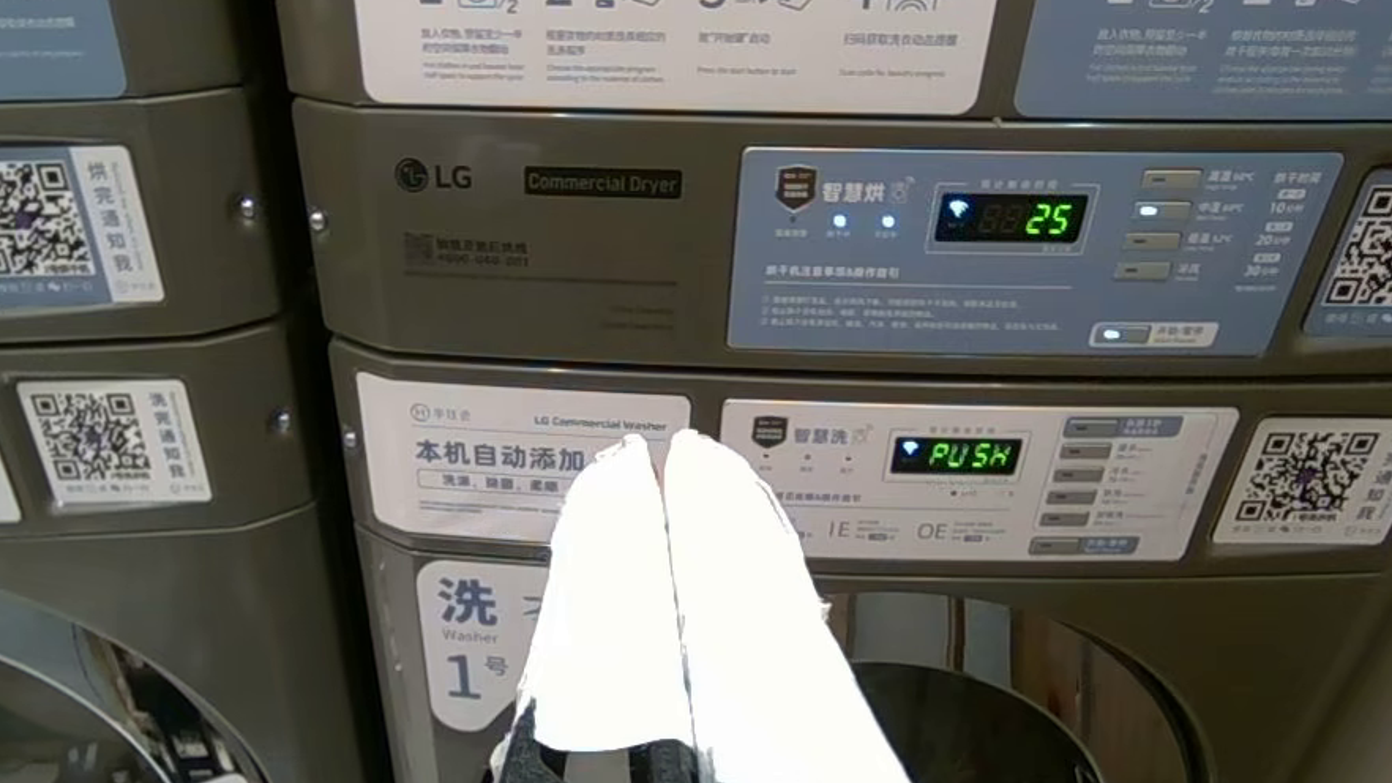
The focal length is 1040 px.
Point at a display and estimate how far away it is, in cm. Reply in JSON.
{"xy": [974, 217], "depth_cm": 50.1}
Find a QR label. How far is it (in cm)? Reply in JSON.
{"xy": [111, 425], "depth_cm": 62.1}
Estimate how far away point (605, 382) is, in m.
0.567
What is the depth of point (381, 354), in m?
0.580
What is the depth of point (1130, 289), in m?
0.520
